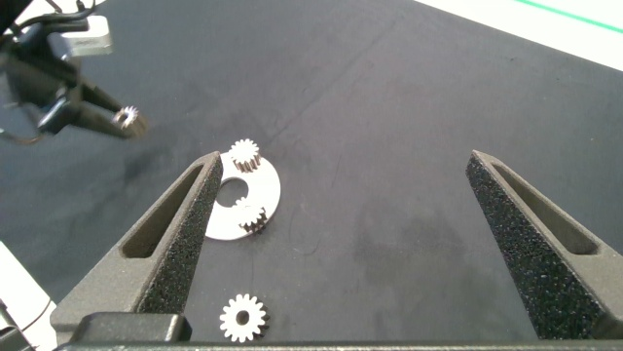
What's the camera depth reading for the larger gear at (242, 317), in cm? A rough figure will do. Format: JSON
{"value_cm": 36}
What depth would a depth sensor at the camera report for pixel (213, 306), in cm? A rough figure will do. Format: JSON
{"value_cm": 38}
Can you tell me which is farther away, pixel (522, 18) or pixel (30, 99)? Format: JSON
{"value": "pixel (522, 18)"}
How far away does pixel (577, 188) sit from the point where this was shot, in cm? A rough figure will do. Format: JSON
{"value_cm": 43}
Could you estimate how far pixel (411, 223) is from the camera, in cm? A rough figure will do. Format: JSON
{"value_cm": 42}
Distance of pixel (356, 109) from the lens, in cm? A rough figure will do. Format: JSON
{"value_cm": 52}
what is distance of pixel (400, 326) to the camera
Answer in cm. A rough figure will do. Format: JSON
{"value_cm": 36}
